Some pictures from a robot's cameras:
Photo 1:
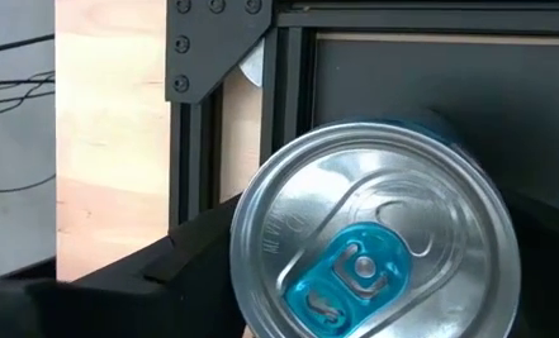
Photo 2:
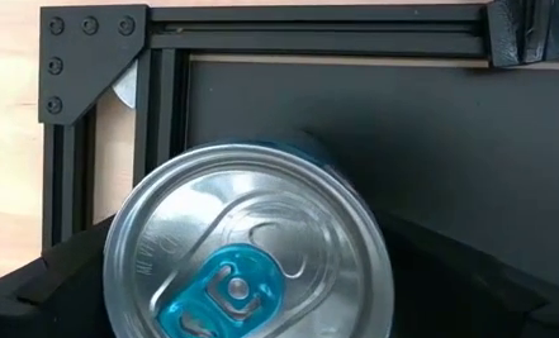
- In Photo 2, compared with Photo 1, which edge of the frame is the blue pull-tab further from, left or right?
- Right
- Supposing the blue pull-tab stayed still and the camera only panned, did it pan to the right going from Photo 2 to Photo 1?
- No
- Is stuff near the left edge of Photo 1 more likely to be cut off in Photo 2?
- Yes
